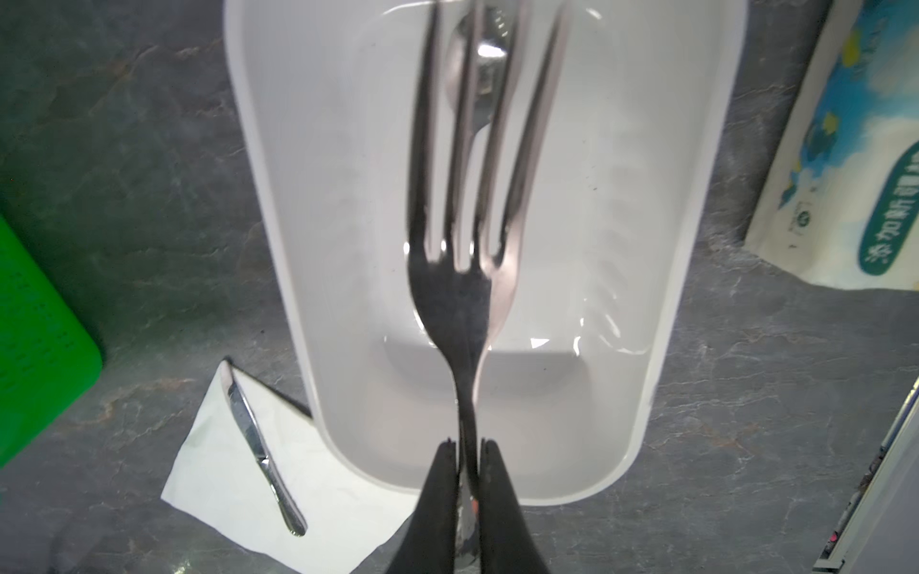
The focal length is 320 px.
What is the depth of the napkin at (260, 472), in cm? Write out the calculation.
True span ≈ 20.0 cm
Endpoints: (191, 427), (375, 548)
Span in pixels = √((375 - 191)² + (548 - 427)²) = 220 px
Depth = focal length · true span / span in pixels = 320 · 20.0 / 220 = 29.1 cm
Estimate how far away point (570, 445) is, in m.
0.193
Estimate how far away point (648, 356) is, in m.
0.137
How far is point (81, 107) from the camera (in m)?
0.187
